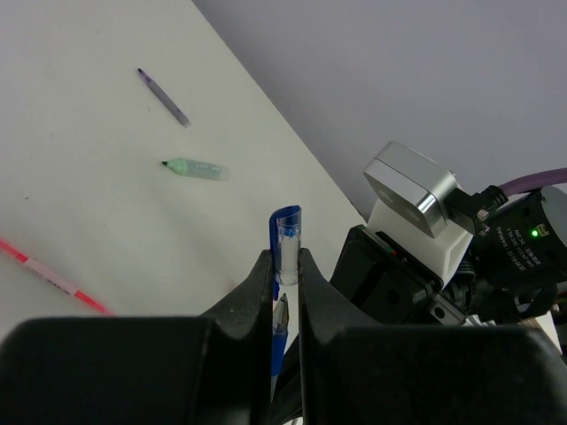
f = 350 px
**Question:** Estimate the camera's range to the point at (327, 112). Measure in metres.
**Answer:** 0.742 metres

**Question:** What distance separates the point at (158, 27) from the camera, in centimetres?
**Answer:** 57.1 centimetres

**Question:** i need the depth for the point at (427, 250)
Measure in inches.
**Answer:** 7.5 inches

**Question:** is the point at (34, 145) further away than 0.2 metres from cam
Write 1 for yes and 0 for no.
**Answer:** 1

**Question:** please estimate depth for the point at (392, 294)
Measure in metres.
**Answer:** 0.185 metres

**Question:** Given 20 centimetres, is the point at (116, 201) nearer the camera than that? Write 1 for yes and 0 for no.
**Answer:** 0

